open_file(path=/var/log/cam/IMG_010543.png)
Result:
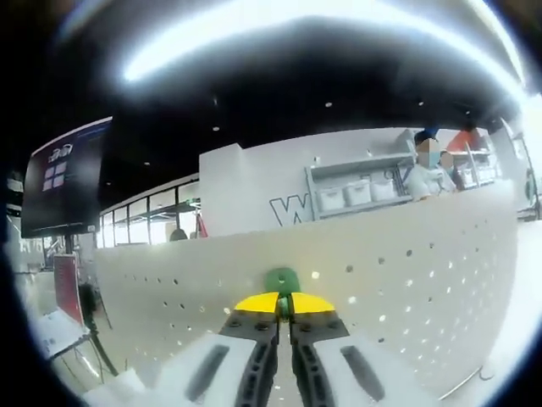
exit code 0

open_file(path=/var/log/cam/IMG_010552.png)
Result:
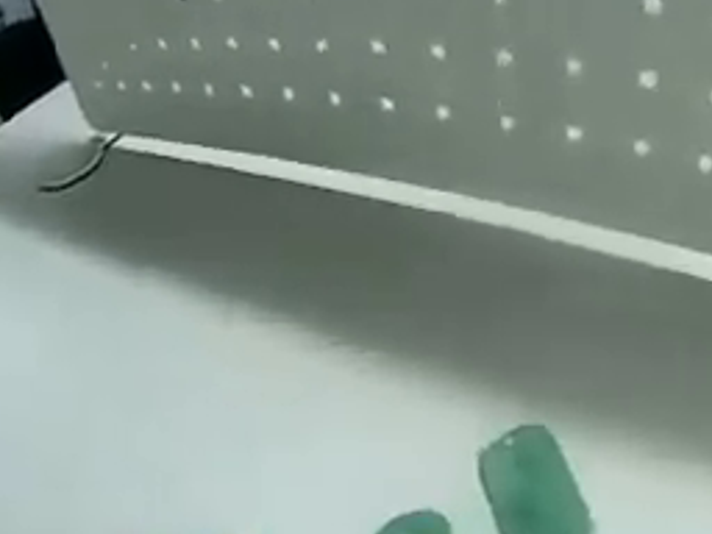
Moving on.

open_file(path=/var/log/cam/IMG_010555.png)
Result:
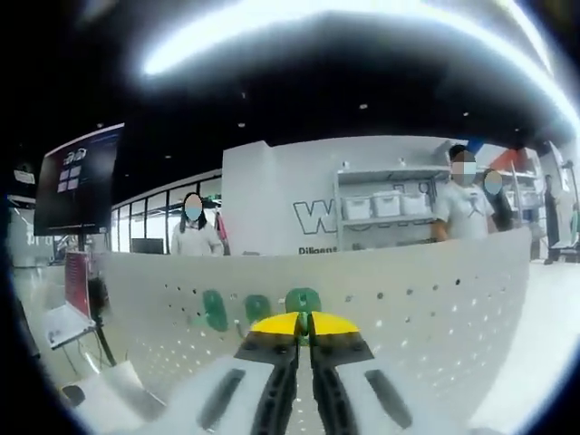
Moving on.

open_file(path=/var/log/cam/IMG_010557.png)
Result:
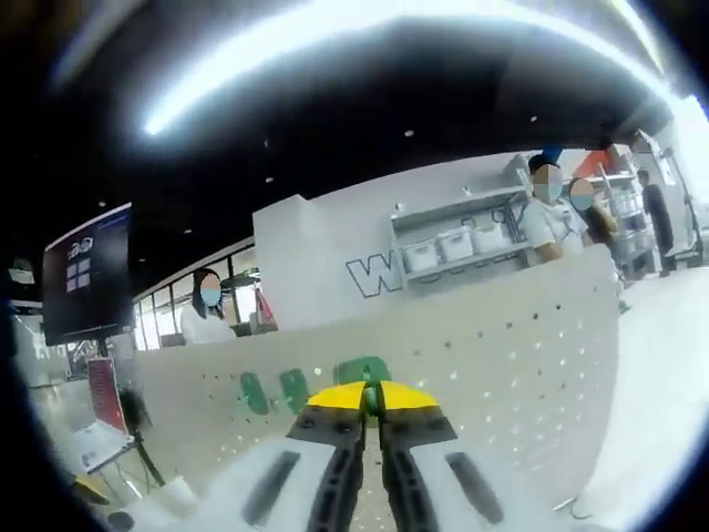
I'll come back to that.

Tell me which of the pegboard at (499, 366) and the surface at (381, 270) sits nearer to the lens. The pegboard at (499, 366).
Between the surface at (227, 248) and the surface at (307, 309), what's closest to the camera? The surface at (307, 309).
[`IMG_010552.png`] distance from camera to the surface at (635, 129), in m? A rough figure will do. Around 0.2m.
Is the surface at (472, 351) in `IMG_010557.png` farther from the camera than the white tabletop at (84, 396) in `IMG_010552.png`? Nope.
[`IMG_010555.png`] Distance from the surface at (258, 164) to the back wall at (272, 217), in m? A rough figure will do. Around 0.8m.
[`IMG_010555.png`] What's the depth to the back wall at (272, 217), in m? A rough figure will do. Around 2.6m.
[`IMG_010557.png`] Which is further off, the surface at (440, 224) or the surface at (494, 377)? The surface at (440, 224).
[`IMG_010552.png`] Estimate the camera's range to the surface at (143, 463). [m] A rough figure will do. Around 0.2m.
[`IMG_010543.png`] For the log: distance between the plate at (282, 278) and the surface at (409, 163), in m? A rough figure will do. Around 2.9m.
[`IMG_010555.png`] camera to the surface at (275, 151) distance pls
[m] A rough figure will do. Around 2.8m.
